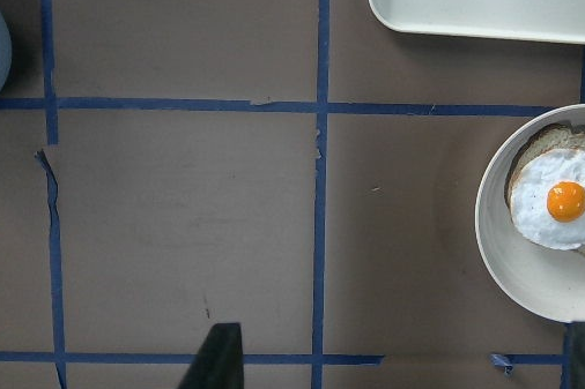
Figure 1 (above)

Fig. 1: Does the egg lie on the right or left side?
right

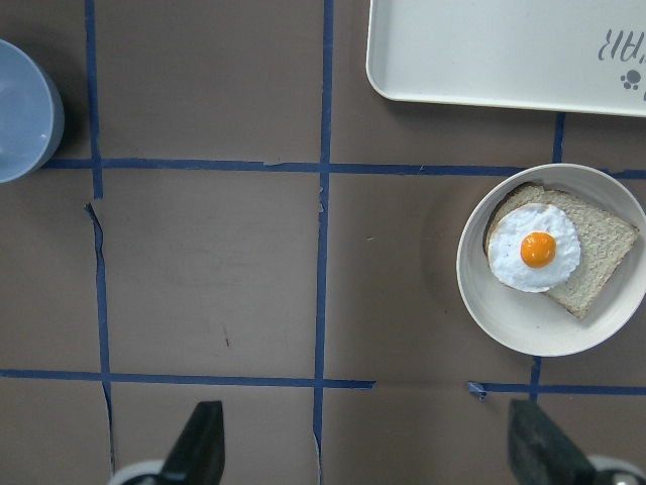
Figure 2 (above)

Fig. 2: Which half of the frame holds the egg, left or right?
right

